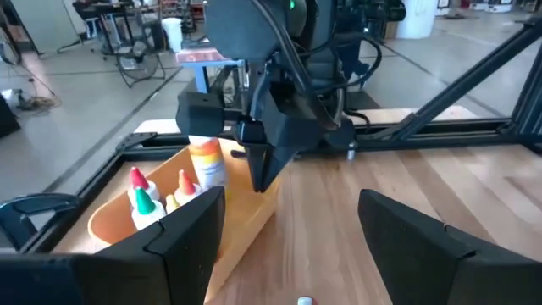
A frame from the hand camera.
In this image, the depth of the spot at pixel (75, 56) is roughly 503.4 cm.
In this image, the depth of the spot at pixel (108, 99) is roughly 347.7 cm.
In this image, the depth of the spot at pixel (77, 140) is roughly 257.1 cm.
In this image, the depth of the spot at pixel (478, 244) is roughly 6.3 cm.
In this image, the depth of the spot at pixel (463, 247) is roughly 6.2 cm.
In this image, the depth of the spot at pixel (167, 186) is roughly 36.9 cm.
